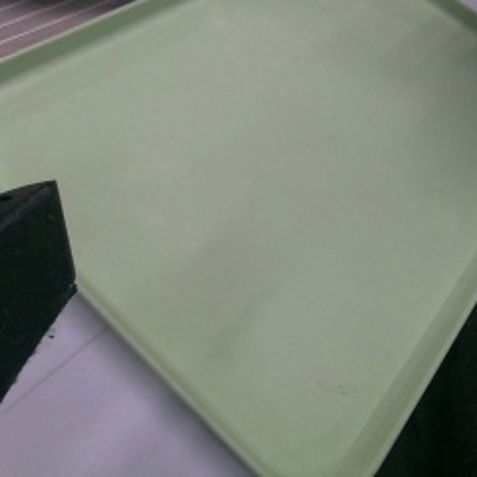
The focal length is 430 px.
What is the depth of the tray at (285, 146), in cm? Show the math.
Physical size ≈ 27.1 cm
Edge pixels: (55, 40), (468, 310)
Size in the image = sqrt((468 - 55)^2 + (310 - 40)^2) = 493 px
Distance = focal length * physical size / size in the image = 430 * 27.1 / 493 = 23.6 cm
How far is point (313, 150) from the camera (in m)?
0.258
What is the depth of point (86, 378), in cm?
17.4
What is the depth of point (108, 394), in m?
0.173
